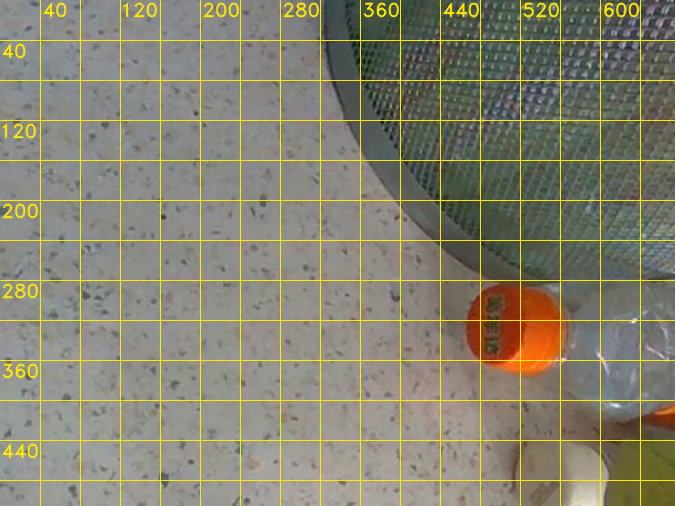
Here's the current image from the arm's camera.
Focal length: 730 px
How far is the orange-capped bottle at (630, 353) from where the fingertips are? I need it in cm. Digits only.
22.1

